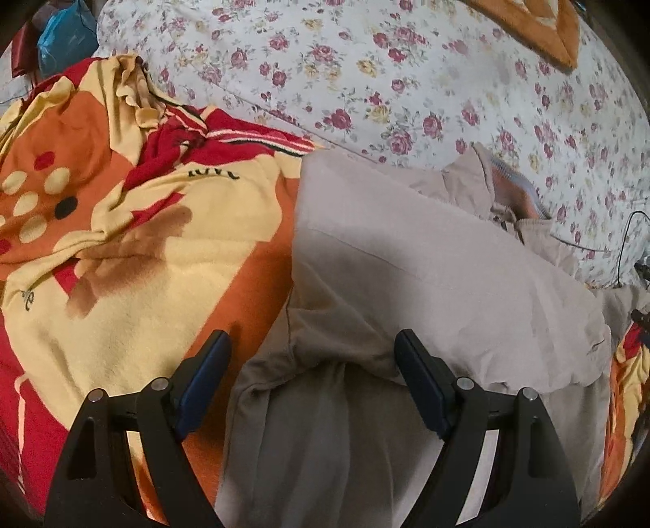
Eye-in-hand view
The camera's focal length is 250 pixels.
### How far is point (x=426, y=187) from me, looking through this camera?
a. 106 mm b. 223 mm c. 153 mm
b. 223 mm

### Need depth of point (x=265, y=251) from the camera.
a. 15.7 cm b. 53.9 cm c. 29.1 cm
a. 15.7 cm

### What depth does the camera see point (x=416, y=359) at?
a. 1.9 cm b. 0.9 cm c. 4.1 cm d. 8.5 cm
d. 8.5 cm

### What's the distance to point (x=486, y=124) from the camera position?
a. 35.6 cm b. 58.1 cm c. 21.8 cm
c. 21.8 cm

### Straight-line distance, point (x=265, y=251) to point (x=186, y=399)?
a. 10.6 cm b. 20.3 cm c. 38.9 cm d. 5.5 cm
a. 10.6 cm

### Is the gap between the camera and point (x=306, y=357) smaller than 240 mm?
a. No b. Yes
b. Yes

